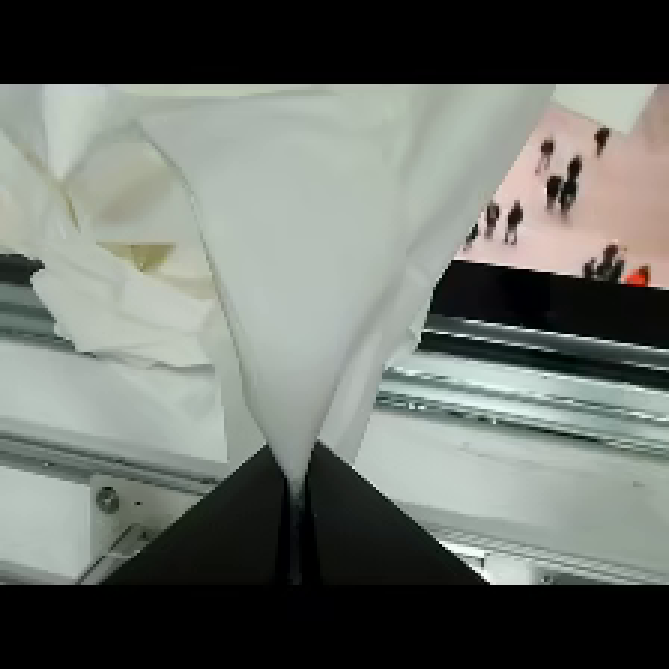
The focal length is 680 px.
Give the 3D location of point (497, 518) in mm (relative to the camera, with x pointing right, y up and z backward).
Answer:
(137, -98, -455)

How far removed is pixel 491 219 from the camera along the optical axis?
0.402 metres

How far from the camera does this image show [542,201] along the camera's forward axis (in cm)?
39.2

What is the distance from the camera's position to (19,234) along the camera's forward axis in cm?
47.5

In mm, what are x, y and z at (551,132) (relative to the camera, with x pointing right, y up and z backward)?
(144, 132, -380)

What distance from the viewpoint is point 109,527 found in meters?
0.518

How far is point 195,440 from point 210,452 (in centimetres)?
1.4

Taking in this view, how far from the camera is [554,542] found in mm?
448

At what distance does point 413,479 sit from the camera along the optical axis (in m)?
0.464

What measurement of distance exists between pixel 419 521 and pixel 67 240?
11.87 inches

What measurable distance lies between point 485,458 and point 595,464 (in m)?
0.066

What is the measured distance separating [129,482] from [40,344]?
4.84 inches

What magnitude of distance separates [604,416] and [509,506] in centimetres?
8.4

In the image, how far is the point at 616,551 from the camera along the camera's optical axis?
438 millimetres

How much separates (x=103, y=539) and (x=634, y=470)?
37.4cm

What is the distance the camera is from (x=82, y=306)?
465mm

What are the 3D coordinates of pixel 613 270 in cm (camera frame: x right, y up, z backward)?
(18.5, 5.8, -39.3)

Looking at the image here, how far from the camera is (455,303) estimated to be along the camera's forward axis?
1.391 feet
